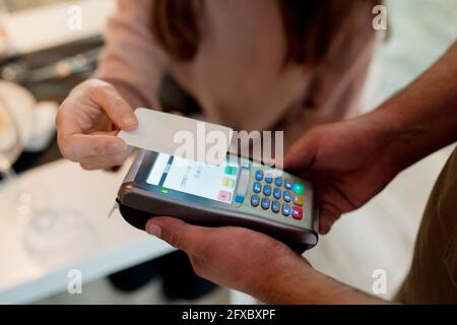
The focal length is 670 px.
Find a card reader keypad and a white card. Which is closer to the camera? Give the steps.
Card reader keypad: pixel (277, 195), depth ≈ 58.1 cm
White card: pixel (179, 136), depth ≈ 50.1 cm
Depths: 50.1 < 58.1
Closer to the camera: white card
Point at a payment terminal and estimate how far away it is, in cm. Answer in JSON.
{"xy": [220, 197], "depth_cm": 54.7}
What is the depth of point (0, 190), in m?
0.776
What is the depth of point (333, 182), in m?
0.655
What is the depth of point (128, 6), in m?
0.809
